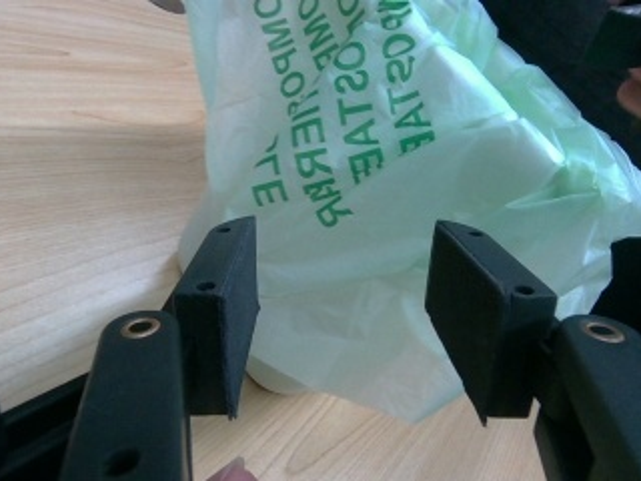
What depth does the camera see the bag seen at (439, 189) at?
12.4 cm
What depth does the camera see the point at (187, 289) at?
7.4 cm
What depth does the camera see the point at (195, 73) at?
35.5 cm
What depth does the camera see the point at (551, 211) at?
12.1 cm
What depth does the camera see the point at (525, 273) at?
8.0 cm
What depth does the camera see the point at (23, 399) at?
14.3 cm
